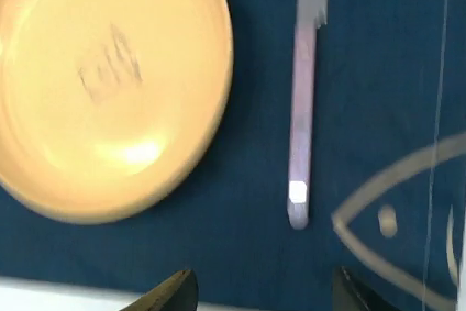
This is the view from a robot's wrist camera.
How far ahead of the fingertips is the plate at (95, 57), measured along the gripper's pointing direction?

About 0.188 metres, forward only.

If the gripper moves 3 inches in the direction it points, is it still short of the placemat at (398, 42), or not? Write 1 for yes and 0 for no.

1

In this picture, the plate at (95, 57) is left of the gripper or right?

I'd say left.

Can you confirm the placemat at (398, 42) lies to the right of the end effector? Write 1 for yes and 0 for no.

1

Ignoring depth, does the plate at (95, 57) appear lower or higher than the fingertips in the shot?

The plate at (95, 57) is higher in the shot.

